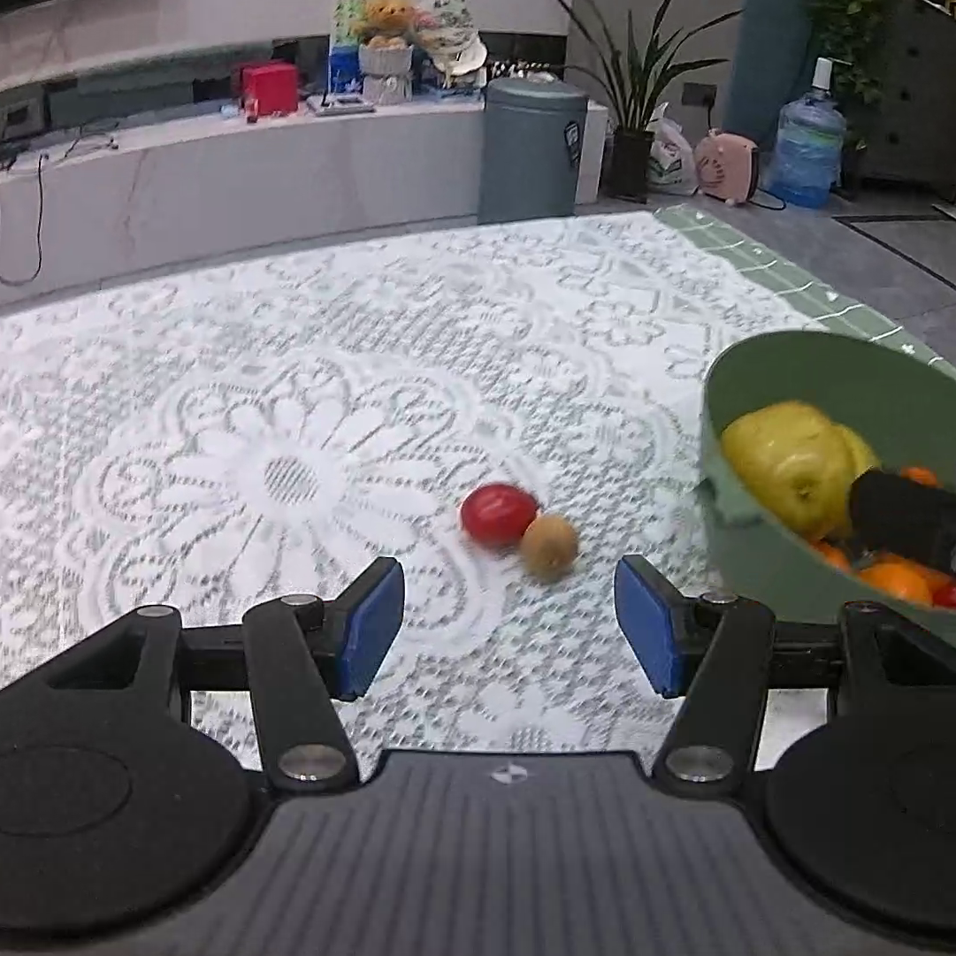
Question: For reaching the grey bin at pixel x=531, y=120, does the small brown fruit at pixel x=551, y=543 go up or down in the picture?
Answer: up

Question: On screen, relative to the red fruit at pixel x=497, y=516, is the grey bin at pixel x=531, y=120 up or down?
Answer: up

Question: With the camera as the reference point, is the grey bin at pixel x=531, y=120 closer or farther than the red fruit at pixel x=497, y=516?
Answer: farther

Question: Is the grey bin at pixel x=531, y=120 supposed to come closer to the camera or go farther from the camera to get to the small brown fruit at pixel x=551, y=543?
Answer: closer

Question: Is the red fruit at pixel x=497, y=516 too big across to fit between gripper fingers set to 2 inches?
Answer: no

Question: Does the small brown fruit at pixel x=551, y=543 span more than 0.55 inches in width?
Answer: yes

